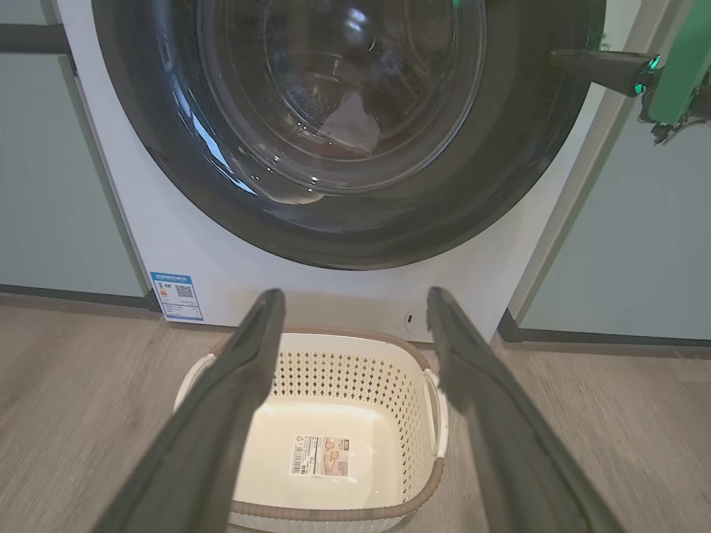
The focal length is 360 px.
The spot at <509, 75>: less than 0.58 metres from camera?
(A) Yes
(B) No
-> A
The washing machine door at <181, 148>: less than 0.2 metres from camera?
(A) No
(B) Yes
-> A
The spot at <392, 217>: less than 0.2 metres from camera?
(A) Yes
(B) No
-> B
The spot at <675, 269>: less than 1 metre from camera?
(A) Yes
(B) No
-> A
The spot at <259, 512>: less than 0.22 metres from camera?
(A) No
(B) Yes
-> A
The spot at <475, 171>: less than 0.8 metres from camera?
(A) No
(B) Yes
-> B
